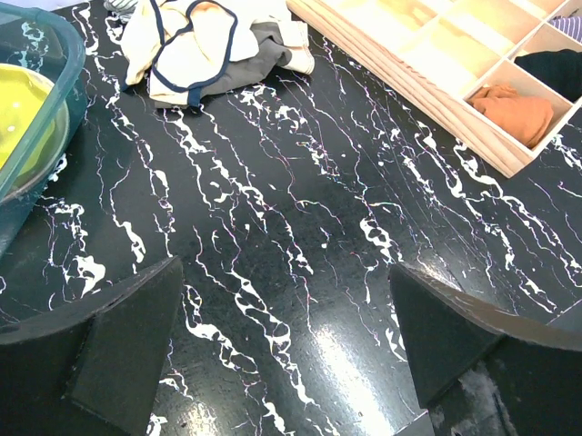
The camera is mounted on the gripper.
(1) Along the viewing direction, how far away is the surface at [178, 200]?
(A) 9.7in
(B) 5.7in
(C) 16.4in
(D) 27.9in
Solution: (C) 16.4in
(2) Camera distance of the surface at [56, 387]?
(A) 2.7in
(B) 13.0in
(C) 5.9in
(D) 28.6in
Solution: (A) 2.7in
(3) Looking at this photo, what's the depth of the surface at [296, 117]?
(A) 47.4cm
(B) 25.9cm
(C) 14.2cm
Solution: (A) 47.4cm
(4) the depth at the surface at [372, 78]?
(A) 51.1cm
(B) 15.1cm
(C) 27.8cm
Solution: (A) 51.1cm
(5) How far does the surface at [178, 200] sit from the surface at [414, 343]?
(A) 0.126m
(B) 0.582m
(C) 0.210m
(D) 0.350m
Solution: (D) 0.350m
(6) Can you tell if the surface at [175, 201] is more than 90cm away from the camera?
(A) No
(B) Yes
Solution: (A) No
